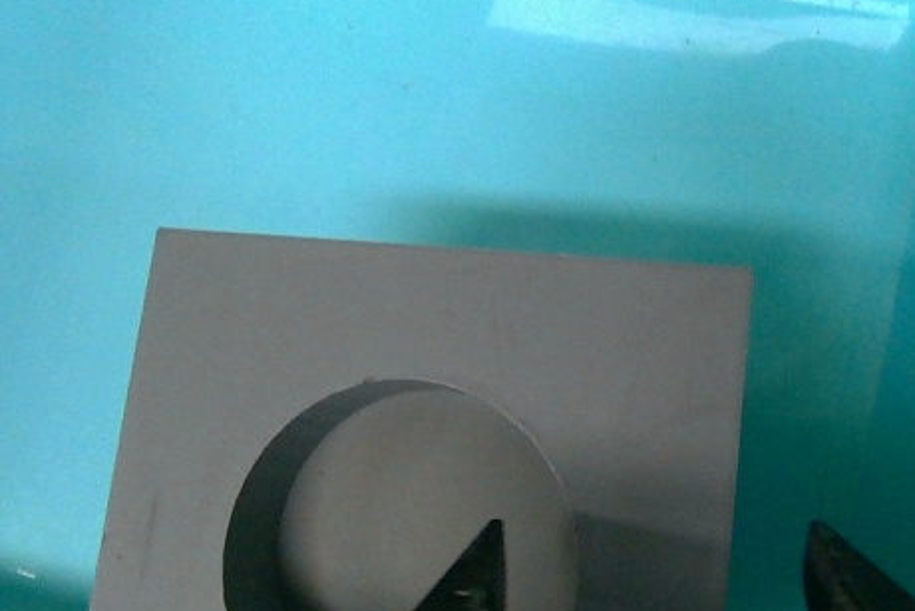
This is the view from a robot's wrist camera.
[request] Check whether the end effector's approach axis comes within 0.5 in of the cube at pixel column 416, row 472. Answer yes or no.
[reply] no
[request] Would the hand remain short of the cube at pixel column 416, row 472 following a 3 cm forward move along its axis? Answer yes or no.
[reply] no
